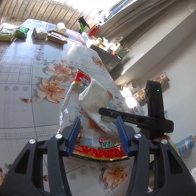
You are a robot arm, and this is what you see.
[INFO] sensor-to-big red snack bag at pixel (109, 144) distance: 20.1cm
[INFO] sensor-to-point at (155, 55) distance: 114.8cm
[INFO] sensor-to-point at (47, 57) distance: 24.4cm
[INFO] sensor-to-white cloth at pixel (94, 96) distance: 21.8cm
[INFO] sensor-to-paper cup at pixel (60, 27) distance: 46.1cm
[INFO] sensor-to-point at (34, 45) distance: 22.6cm
